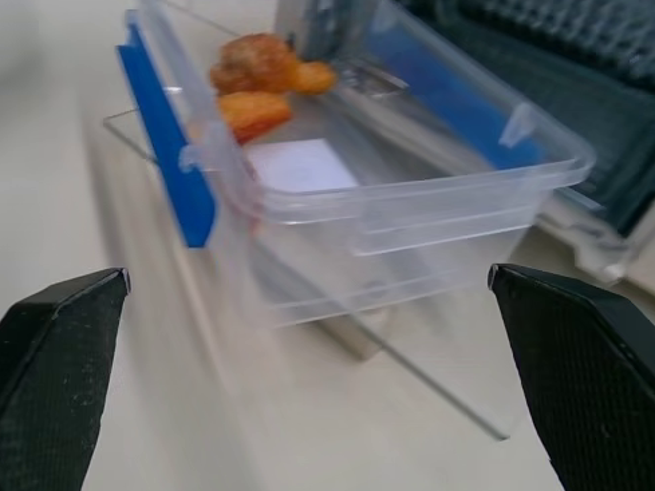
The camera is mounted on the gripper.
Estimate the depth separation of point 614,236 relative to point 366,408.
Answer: 3.4 inches
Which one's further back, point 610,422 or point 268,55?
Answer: point 268,55
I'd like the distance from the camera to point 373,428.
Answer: 7.5 inches
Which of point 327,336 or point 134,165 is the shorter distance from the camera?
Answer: point 327,336
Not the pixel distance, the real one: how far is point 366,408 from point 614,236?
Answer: 6.8 inches
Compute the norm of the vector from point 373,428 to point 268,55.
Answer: 8.2 inches
